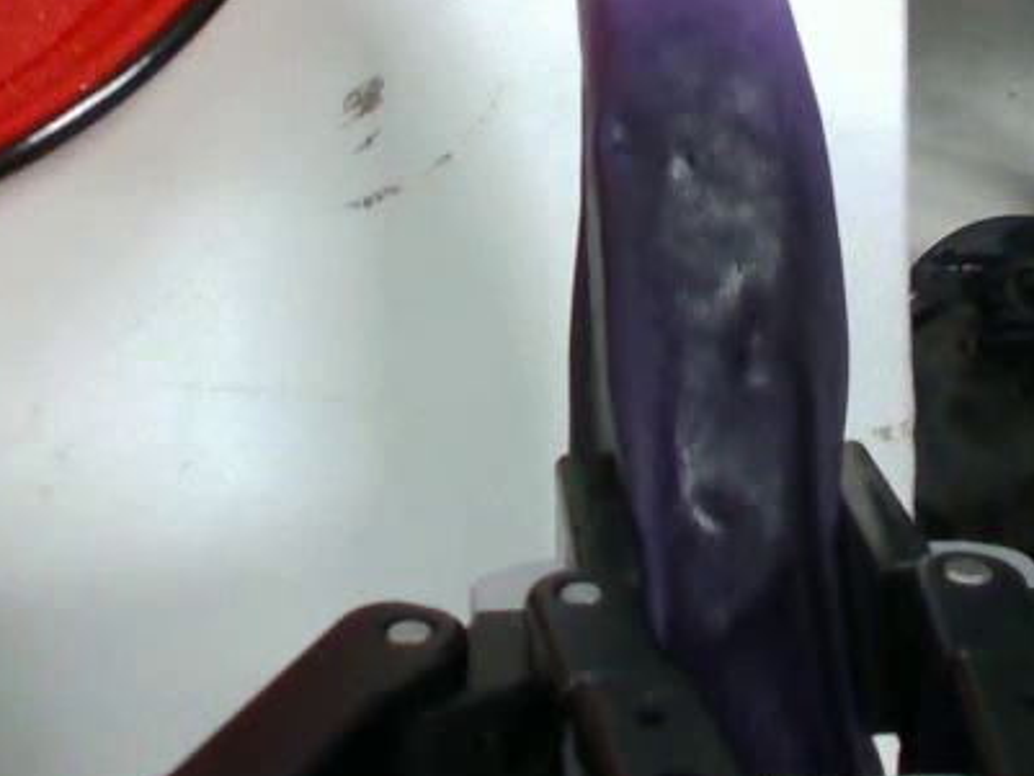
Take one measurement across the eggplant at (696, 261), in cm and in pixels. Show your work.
True span: about 2.7 cm
Endpoints: (592, 271), (839, 249)
Span in the image = sqrt((839 - 592)^2 + (271 - 249)^2) = 248 px
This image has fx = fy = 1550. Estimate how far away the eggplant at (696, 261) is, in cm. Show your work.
Distance from the camera = focal length * true span / span in the image = 1550 * 2.7 / 248 = 16.9 cm
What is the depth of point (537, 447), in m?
0.277
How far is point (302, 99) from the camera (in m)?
0.288
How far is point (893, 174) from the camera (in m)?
0.299
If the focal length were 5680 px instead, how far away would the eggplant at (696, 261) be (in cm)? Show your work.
Distance from the camera = focal length * true span / span in the image = 5680 * 2.7 / 248 = 61.8 cm
